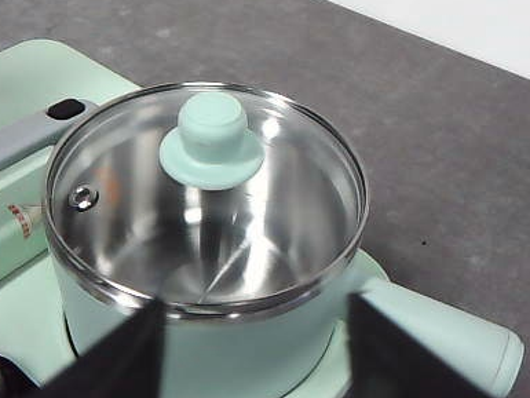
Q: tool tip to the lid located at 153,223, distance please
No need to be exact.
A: Looks like 22 cm.
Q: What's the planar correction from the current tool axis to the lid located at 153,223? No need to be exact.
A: It's 6 cm to the left and 8 cm down.
